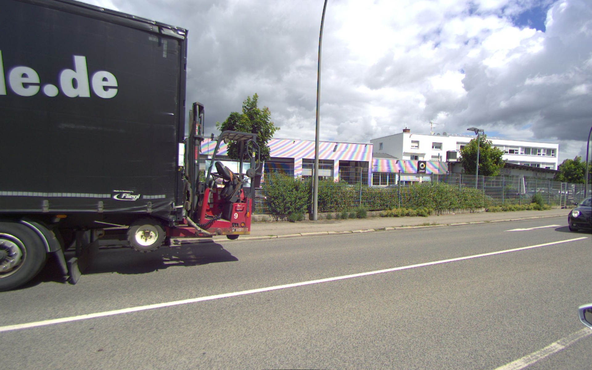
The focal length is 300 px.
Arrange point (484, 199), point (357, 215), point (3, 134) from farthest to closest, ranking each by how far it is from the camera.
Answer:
point (484, 199) > point (357, 215) > point (3, 134)

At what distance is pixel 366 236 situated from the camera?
900 centimetres

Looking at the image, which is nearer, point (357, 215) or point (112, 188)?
point (112, 188)

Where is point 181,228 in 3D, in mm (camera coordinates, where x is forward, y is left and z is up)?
(5320, 2048, -700)

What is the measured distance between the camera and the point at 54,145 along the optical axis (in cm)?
428

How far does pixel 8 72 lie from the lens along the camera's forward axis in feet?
13.3

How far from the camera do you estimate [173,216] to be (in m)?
4.97

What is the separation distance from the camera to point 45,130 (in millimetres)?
4255

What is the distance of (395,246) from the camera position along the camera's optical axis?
25.0 ft

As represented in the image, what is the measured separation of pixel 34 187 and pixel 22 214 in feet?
1.61

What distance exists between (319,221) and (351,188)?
106 inches

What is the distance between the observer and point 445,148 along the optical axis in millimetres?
58288

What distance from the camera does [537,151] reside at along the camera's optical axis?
6500 cm

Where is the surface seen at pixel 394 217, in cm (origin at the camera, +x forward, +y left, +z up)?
(1327, -421, -126)

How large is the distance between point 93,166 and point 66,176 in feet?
1.22

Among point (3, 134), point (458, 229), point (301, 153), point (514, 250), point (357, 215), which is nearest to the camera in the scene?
point (3, 134)

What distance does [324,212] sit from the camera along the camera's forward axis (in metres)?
12.5

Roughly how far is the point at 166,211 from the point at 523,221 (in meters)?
15.5

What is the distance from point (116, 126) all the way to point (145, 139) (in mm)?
422

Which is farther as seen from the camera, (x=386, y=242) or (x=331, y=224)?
(x=331, y=224)

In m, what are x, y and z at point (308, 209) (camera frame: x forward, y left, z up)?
(12.24, -0.42, -0.85)

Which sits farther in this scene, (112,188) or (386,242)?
(386,242)

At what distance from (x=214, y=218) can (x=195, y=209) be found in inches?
17.1
